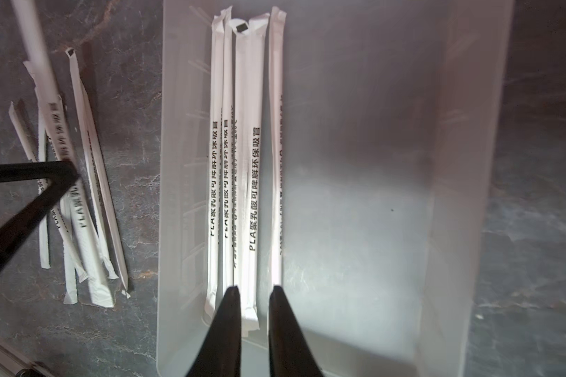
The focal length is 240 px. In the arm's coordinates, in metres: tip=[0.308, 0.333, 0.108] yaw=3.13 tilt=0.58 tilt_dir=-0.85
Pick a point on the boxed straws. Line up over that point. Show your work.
Boxed straws: pixel (254, 143)
Spot straight below the gripper: (301, 233)
Offset right in the image ≈ -0.036 m
Offset up in the image ≈ 0.065 m
Image right, in the arm's axes = (cos(yaw), sin(yaw)) = (cos(3.13), sin(3.13)) = (-1.000, 0.012)
Image up, in the arm's axes = (-sin(yaw), cos(yaw)) = (-0.012, -1.000)
Move = offset right × image right + offset up × image up = -0.036 × (-1.000, 0.012) + 0.065 × (-0.012, -1.000) = (0.035, -0.065) m
Target = tip + move = (0.308, 0.333) + (0.035, -0.065) = (0.343, 0.268) m
Length of the move = √(0.035² + (-0.065)²) = 0.074 m
Lined up before moving (within 0.02 m)? 0.074 ≥ 0.02, so no
